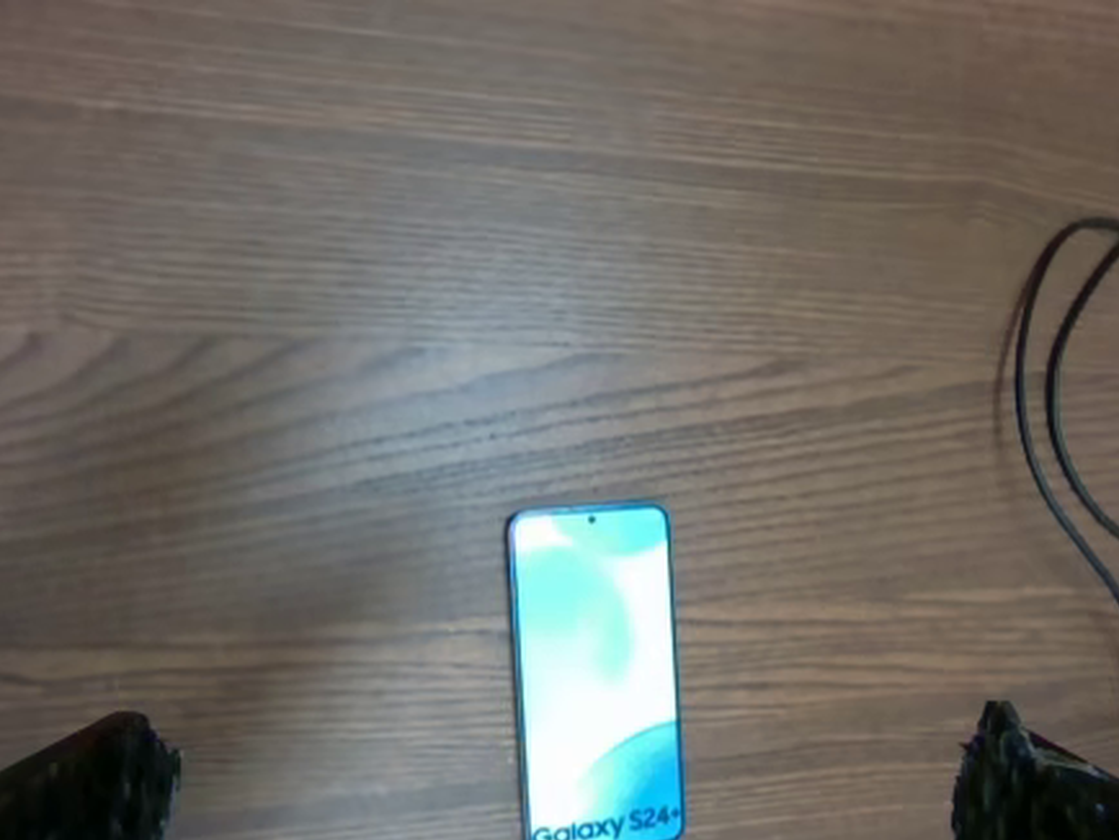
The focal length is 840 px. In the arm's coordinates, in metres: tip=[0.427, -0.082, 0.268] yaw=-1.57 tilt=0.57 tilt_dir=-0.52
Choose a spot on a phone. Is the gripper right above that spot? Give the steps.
Phone: pixel (591, 591)
Where the gripper would land: (373, 563)
Gap right in the image ≈ 0.095 m
Gap up in the image ≈ -0.012 m
Image right, in the arm's axes = (cos(yaw), sin(yaw)) = (cos(-1.57), sin(-1.57)) = (0.001, -1.000)
Image up, in the arm's axes = (-sin(yaw), cos(yaw)) = (1.000, 0.001)
Move = gap right × image right + gap up × image up = 0.095 × (0.001, -1.000) + (-0.012) × (1.000, 0.001) = (-0.012, -0.095) m
New position = tip + move = (0.427, -0.082) + (-0.012, -0.095) = (0.415, -0.177) m
Length of the move = √((-0.012)² + (-0.095)²) = 0.096 m
Lined up (within 0.02 m)? 0.096 ≥ 0.02, so no
